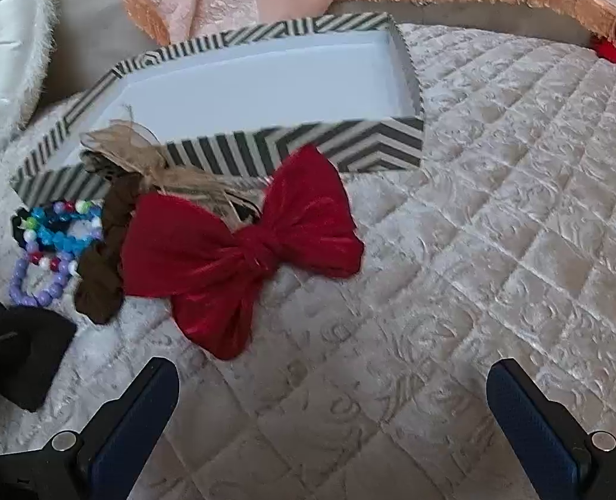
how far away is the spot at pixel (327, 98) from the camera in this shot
approximately 273 mm
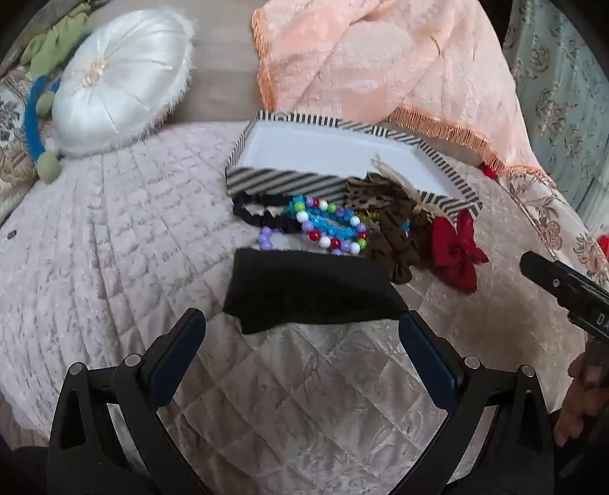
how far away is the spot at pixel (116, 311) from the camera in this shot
approximately 130 mm
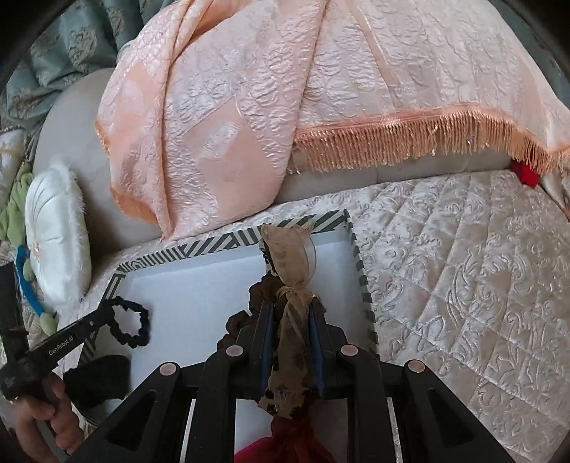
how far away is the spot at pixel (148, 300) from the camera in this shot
approximately 239 mm
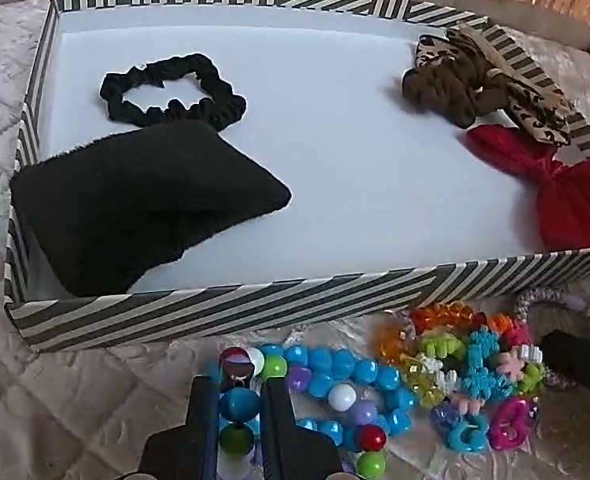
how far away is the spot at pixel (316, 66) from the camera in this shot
approximately 295 mm
